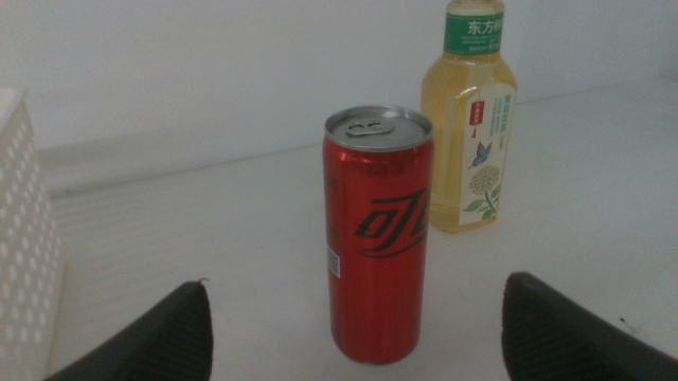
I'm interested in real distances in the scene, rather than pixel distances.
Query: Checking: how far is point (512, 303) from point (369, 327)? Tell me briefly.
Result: Looks like 170 mm.
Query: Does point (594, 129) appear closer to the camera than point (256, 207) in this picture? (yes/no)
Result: no
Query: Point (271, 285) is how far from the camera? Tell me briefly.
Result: Depth: 356 mm.
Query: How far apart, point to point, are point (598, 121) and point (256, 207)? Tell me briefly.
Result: ~430 mm
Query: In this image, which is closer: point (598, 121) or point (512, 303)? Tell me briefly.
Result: Should be point (512, 303).
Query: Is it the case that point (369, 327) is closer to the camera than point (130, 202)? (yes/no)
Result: yes
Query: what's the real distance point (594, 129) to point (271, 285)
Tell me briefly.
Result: approx 434 mm
